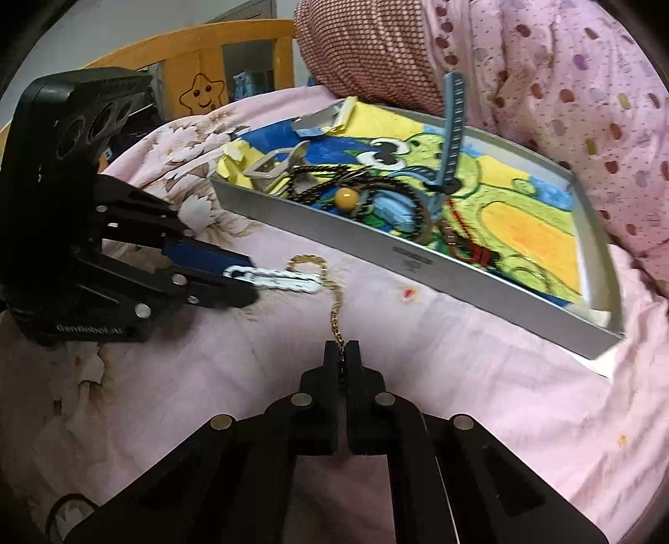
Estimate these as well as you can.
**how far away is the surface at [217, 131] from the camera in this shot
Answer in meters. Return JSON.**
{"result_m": 0.315}

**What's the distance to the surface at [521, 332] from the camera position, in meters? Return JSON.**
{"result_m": 0.128}

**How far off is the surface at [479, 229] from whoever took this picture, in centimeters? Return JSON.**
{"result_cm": 18.3}

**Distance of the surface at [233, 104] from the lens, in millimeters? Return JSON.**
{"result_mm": 334}

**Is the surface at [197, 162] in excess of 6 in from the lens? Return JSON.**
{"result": true}

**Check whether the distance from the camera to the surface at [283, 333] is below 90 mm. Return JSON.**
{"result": false}

